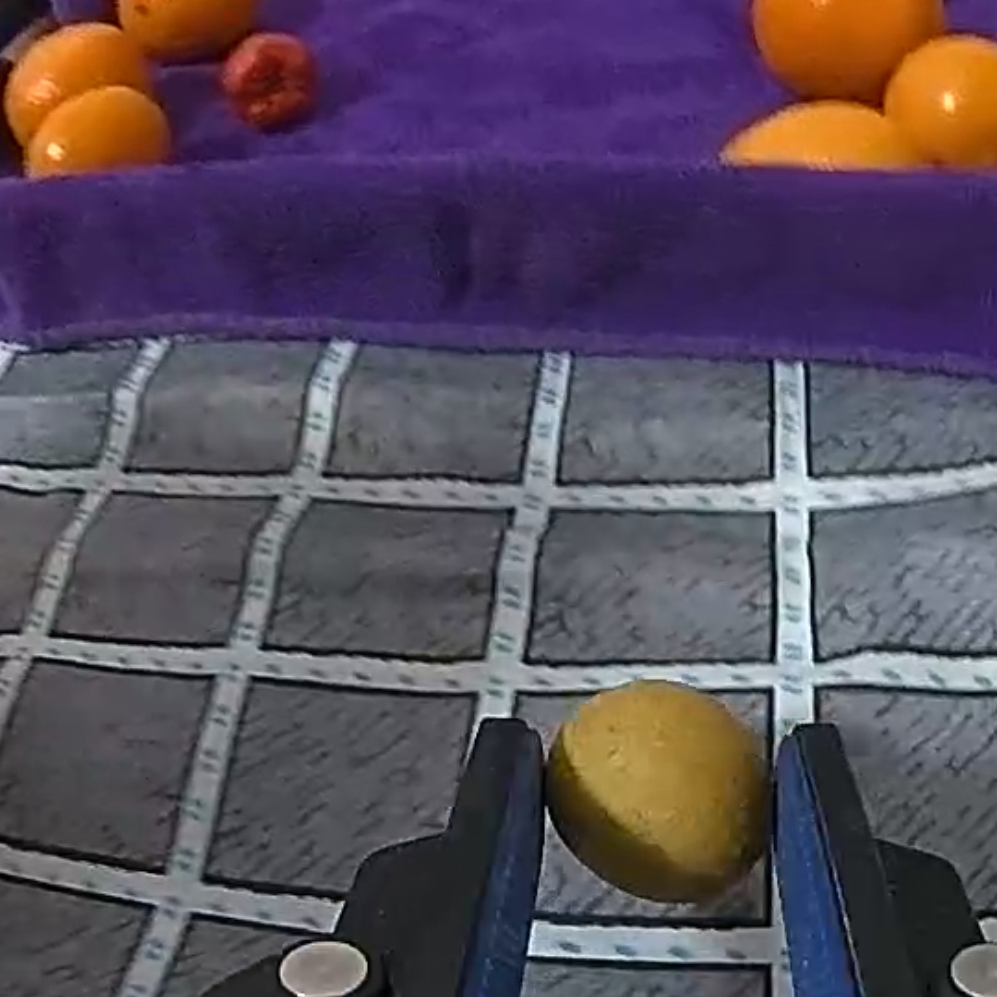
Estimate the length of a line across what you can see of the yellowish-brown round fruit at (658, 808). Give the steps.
Physical span ≈ 2.3 cm
Edges: (658, 682), (658, 901)
Span in the image = 901 - 682 = 219 px
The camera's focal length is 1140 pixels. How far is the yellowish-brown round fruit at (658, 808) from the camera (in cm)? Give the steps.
Distance from the camera = focal length * physical span / span in the image = 1140 * 2.3 / 219 = 12.0 cm
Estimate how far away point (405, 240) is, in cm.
19.7
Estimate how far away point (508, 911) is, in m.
0.092
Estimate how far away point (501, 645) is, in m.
0.168
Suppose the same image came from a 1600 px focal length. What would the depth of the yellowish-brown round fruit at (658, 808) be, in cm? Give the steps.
Distance from the camera = focal length * physical span / span in the image = 1600 * 2.3 / 219 = 16.8 cm
